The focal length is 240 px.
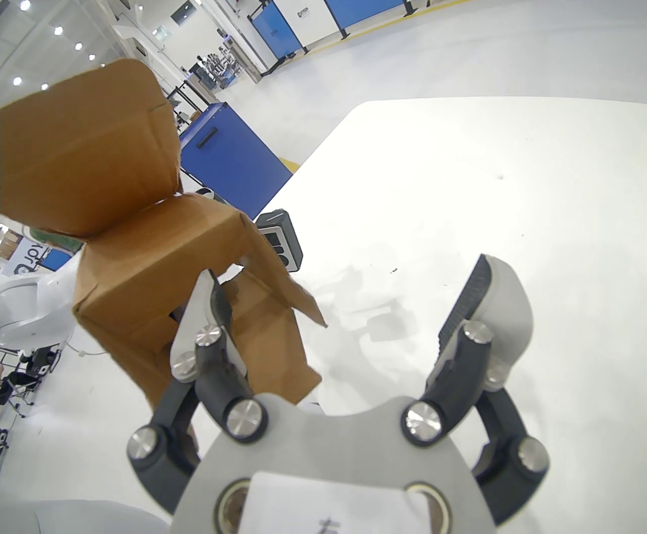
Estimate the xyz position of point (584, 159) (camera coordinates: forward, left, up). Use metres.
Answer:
(0.307, -0.331, 0.131)

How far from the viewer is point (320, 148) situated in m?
0.70

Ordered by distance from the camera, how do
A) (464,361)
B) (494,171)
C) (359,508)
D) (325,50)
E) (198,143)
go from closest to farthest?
(359,508) < (464,361) < (494,171) < (198,143) < (325,50)

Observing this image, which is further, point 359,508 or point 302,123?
point 302,123

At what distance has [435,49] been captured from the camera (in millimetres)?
2125

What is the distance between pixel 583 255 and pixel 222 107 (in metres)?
1.49

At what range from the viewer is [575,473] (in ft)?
0.59

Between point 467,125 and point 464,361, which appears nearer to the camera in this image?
point 464,361

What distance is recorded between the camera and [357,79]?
2674mm

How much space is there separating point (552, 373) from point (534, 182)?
0.25 m

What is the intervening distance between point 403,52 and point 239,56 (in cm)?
507.5

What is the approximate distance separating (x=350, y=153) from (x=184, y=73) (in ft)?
22.93

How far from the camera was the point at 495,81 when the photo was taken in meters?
1.51

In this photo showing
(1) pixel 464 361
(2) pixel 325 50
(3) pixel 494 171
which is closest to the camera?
(1) pixel 464 361

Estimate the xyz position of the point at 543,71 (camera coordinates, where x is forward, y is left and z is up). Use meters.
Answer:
(1.342, -1.223, 1.104)

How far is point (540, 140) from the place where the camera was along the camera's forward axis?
0.35 m

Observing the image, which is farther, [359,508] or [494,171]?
[494,171]

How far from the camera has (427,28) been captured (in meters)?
2.45

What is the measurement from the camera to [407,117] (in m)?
0.56

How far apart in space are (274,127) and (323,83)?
88.4 cm

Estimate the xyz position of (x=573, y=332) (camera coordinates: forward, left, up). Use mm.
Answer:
(230, -235, -74)

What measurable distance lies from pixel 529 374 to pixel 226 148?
149.7cm

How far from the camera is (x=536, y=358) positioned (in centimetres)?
23.6
